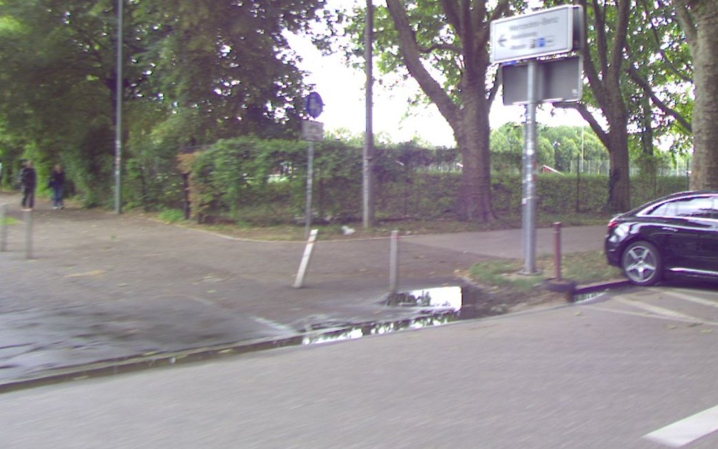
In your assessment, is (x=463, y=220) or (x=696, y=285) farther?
(x=463, y=220)

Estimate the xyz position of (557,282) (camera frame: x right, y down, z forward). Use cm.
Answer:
(294, 83, 993)

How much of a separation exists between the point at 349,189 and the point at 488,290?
841 cm

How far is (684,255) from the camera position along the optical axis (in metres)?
10.0

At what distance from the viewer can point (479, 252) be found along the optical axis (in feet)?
44.4

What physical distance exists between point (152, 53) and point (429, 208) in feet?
29.6

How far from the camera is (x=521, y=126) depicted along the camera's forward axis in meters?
25.5

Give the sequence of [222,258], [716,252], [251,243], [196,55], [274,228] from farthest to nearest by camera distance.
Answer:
[196,55], [274,228], [251,243], [222,258], [716,252]

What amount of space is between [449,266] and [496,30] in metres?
4.01

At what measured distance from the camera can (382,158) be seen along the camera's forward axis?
18575mm

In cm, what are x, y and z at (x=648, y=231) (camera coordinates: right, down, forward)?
(461, 12, 1053)

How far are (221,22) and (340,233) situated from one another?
7190 mm

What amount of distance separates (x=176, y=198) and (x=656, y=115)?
2827 centimetres

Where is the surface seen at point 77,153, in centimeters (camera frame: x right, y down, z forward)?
(-1095, -272, 2844)

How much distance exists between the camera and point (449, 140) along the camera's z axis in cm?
2023

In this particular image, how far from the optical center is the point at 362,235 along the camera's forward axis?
16263 millimetres

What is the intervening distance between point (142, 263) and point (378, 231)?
19.9 ft

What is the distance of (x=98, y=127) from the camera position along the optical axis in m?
28.3

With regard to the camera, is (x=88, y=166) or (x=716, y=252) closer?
(x=716, y=252)

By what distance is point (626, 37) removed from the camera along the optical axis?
1131 inches

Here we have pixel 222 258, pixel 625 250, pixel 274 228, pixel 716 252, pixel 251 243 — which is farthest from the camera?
pixel 274 228

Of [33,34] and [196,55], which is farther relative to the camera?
[33,34]

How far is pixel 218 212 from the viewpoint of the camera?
18.3 m
